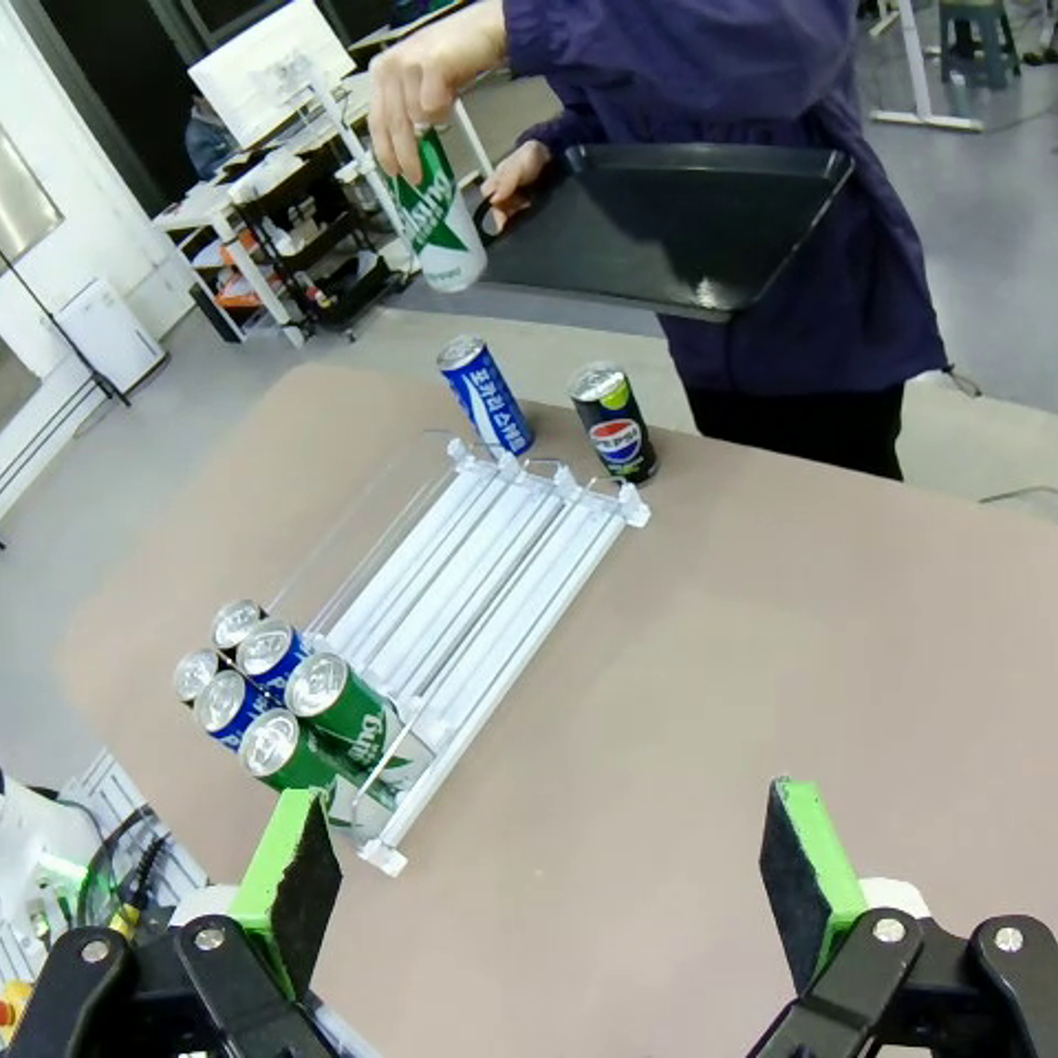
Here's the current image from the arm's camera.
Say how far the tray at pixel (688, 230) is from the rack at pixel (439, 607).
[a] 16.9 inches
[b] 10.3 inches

[a] 16.9 inches

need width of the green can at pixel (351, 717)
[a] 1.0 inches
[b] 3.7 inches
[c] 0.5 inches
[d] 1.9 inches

[d] 1.9 inches

